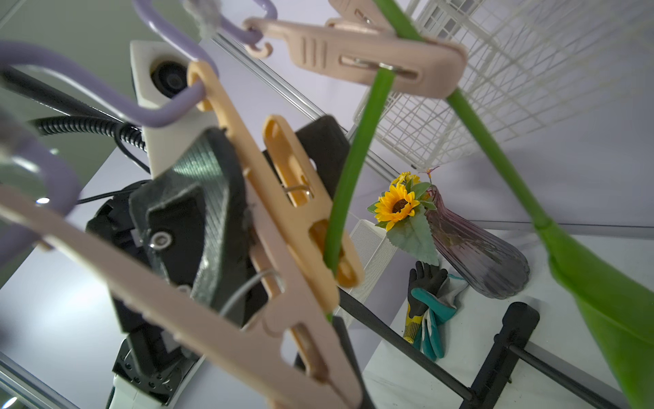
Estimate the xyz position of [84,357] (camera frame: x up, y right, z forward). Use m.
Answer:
(-0.404, -0.655, 0.631)

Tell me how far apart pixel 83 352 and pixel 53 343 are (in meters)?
0.08

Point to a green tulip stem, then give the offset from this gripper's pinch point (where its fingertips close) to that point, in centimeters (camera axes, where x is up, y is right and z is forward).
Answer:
(353, 170), offset (5.8, 0.8, -3.3)

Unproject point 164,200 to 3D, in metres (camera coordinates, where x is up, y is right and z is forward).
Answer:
(0.000, -0.053, 0.077)

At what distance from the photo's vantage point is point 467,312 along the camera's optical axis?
462mm

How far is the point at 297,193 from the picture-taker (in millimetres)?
75

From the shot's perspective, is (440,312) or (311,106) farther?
(311,106)

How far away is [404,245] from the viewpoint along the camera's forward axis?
1.105 feet

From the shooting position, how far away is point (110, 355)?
636 mm

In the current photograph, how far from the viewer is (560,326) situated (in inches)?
12.67

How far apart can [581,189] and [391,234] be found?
0.923ft

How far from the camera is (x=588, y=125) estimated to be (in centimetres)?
26.6

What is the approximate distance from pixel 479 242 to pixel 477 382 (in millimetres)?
201

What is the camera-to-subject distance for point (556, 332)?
0.32 meters

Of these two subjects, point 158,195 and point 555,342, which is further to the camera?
point 555,342

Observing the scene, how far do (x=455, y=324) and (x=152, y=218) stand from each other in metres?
0.56

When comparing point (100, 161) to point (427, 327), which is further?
point (100, 161)

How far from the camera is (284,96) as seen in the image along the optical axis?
2.284 feet
